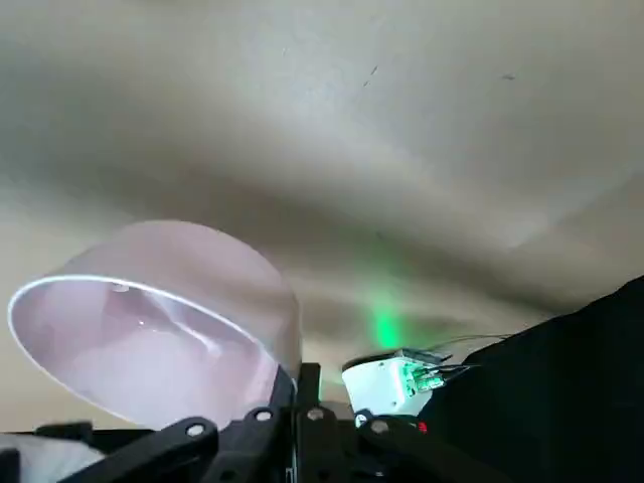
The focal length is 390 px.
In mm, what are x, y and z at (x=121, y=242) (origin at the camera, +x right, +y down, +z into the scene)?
(-72, 0, 138)

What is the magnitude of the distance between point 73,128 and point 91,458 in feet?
0.73

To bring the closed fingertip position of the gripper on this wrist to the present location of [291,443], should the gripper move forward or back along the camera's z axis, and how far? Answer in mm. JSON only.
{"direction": "back", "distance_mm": 38}

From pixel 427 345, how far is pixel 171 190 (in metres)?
0.60

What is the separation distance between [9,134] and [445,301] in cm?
55.6

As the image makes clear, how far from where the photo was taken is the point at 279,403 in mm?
118

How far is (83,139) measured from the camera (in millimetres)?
286

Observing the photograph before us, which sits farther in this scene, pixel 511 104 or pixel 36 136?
pixel 511 104

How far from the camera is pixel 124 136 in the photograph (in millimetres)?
289

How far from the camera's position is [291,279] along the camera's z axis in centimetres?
49.2

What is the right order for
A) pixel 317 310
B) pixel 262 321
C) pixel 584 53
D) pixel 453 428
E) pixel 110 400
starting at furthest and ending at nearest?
pixel 453 428
pixel 317 310
pixel 584 53
pixel 110 400
pixel 262 321

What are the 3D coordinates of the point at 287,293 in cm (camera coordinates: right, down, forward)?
(-1.5, 2.1, 16.3)

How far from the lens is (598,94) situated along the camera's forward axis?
308mm

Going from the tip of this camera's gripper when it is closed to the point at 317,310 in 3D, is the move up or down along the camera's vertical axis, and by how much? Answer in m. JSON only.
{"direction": "down", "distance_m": 0.045}

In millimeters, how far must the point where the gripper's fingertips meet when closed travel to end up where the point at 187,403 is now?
82

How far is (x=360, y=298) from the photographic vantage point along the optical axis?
22.12 inches

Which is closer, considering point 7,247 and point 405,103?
point 405,103

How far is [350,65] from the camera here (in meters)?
0.26

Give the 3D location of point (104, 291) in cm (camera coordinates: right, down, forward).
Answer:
(-10.4, 2.3, 18.4)

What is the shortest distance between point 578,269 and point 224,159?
52.9 cm

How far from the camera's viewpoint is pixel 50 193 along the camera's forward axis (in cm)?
32.6

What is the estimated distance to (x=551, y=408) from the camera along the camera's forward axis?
0.68m

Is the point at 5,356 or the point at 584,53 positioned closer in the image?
the point at 584,53

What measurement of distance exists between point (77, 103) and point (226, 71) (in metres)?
0.10

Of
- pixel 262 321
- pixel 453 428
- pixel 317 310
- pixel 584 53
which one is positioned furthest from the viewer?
pixel 453 428

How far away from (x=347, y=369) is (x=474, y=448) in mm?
284

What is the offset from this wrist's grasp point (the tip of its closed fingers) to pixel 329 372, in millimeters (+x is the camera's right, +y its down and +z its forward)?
(22, 227, 690)
